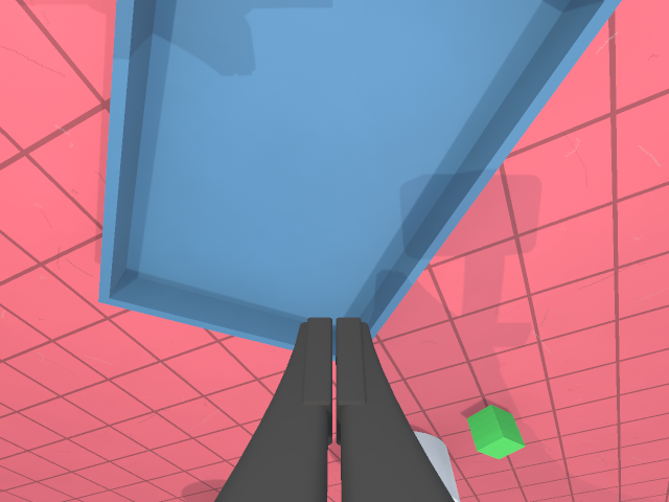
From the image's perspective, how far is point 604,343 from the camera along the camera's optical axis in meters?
0.267

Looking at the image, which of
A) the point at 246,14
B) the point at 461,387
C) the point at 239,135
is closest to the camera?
the point at 246,14

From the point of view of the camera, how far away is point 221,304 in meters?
0.228

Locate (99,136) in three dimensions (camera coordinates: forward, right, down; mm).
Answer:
(171, -108, -53)

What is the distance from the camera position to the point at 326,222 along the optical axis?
198 millimetres

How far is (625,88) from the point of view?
6.37 inches

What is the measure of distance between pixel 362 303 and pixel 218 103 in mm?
140

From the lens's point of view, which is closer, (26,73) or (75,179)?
(26,73)

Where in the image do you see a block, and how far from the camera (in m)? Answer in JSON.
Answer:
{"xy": [494, 432], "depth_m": 0.299}

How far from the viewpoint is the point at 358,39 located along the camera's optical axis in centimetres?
14.6

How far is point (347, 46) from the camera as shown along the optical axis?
0.148 m

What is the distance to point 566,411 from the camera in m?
0.321

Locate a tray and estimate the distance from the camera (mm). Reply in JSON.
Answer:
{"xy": [312, 147], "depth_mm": 173}

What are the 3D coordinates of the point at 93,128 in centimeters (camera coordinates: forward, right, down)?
(16.9, -10.9, -5.6)

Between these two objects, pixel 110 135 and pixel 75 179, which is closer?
pixel 110 135

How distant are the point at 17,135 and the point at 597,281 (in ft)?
1.057

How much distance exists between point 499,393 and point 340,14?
0.964ft

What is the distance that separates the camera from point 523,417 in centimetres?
32.7

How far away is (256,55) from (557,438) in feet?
1.328
